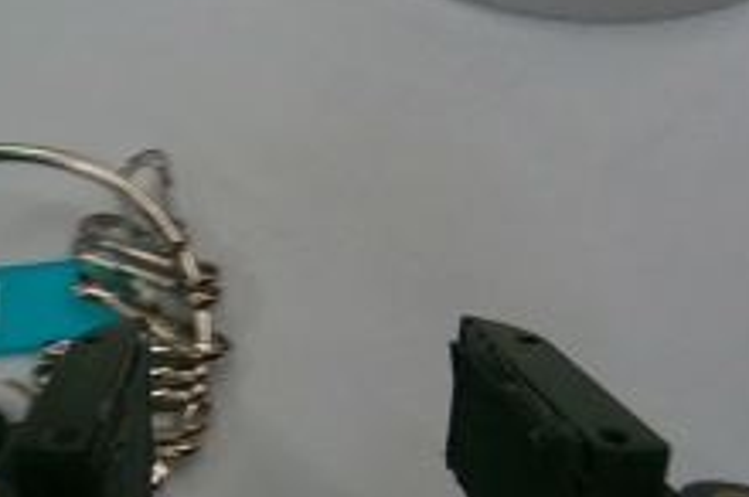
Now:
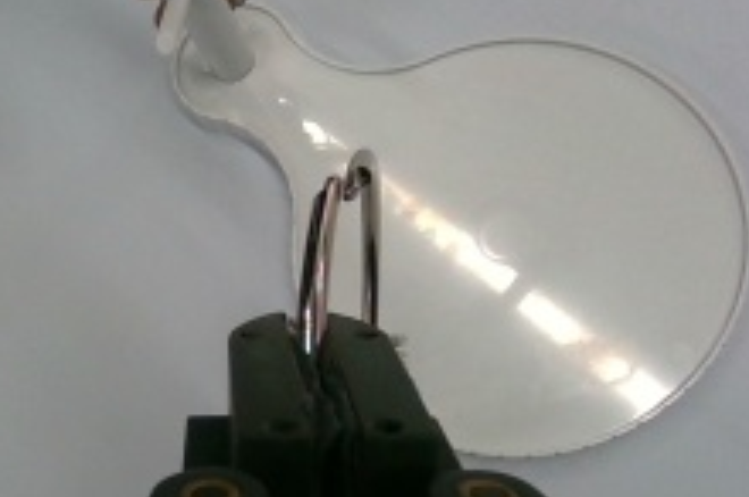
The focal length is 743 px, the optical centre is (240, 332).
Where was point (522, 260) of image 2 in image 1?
out of view
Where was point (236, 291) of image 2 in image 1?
out of view
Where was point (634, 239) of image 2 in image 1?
out of view
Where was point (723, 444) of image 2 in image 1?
out of view
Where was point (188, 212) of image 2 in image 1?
out of view
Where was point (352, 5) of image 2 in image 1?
out of view
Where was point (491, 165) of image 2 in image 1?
out of view
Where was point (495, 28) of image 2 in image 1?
out of view
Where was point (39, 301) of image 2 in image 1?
out of view
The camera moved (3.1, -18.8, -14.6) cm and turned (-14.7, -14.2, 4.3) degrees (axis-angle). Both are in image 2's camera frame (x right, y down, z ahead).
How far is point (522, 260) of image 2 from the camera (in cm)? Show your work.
In image 1: out of view, so can't triangulate
Depth ~ 28.6 cm
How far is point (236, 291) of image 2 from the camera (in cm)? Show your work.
In image 1: out of view, so can't triangulate
Depth ~ 33.2 cm
